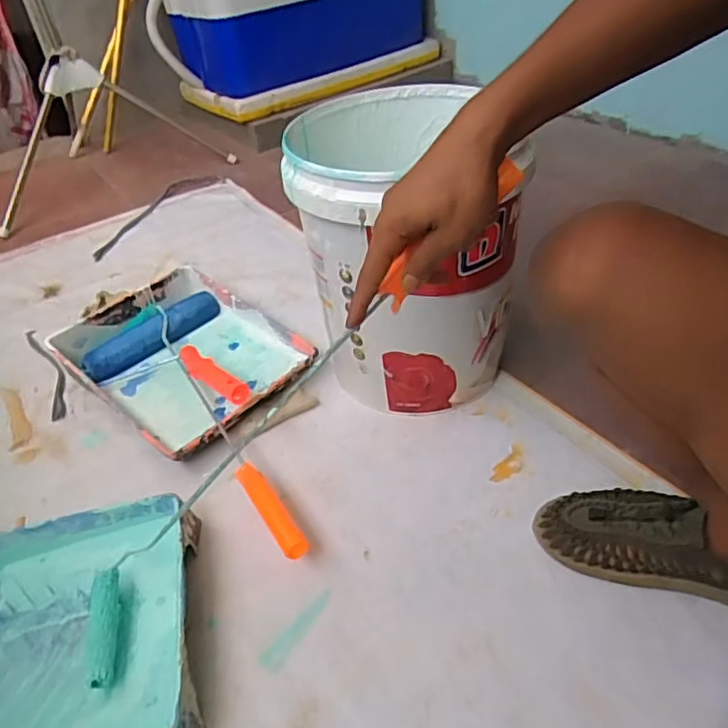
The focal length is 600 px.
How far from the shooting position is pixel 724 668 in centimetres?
55.8

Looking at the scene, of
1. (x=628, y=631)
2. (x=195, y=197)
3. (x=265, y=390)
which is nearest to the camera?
(x=628, y=631)

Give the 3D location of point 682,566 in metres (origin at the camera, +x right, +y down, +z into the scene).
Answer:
(0.305, 0.195, 0.580)

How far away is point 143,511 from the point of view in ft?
2.283

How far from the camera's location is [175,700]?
529 millimetres

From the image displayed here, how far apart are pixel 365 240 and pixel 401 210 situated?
25.4 cm

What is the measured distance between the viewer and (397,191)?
415 mm

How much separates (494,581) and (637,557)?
14.5 cm

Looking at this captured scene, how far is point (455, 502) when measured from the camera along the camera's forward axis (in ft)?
2.380

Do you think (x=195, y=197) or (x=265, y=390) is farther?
(x=195, y=197)

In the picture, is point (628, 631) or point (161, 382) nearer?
point (628, 631)

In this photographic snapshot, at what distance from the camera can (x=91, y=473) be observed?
32.11 inches

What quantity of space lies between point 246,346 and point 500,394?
0.395 meters

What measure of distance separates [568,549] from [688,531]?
11.8cm

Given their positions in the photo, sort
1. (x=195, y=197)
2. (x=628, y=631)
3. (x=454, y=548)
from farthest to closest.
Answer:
(x=195, y=197)
(x=454, y=548)
(x=628, y=631)

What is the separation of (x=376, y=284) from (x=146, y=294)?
0.664 metres

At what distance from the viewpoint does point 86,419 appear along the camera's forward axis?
88.0 cm

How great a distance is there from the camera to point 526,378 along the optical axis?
2.833ft

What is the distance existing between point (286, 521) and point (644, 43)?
54.0 cm

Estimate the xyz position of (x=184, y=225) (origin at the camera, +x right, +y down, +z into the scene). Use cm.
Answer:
(-39.0, -30.2, 131.5)

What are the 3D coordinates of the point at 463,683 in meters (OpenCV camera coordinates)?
(0.094, 0.304, 0.575)

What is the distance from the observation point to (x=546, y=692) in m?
0.563

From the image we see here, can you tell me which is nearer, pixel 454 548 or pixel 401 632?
pixel 401 632
